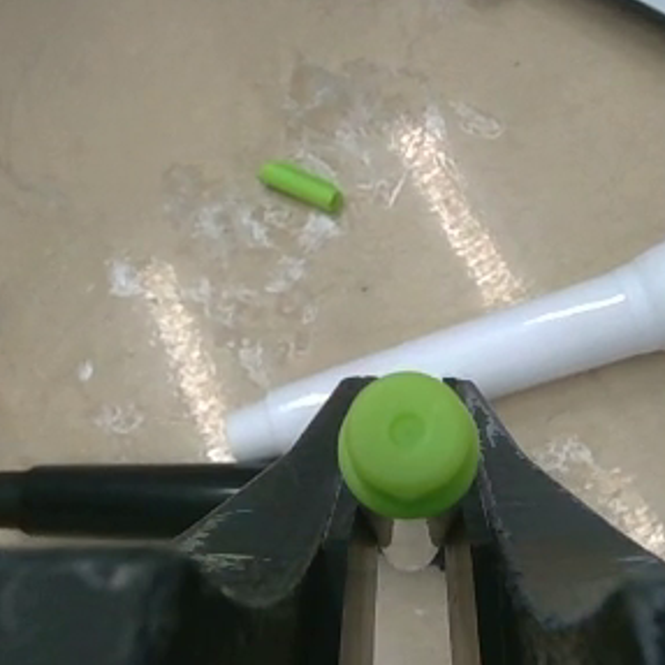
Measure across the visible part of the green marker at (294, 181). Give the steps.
True span ≈ 4.3 cm
Edges: (263, 168), (342, 202)
Span in pixels = √((342 - 263)² + (202 - 168)²) = 86 px
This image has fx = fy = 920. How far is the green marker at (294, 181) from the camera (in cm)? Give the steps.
Distance = focal length · true span / span in pixels = 920 · 4.3 / 86 = 46.0 cm
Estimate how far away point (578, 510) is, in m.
0.093
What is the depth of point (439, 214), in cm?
42.4
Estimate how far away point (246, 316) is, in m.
0.422
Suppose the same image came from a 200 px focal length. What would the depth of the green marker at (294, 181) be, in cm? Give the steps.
Distance = focal length · true span / span in pixels = 200 · 4.3 / 86 = 10.0 cm
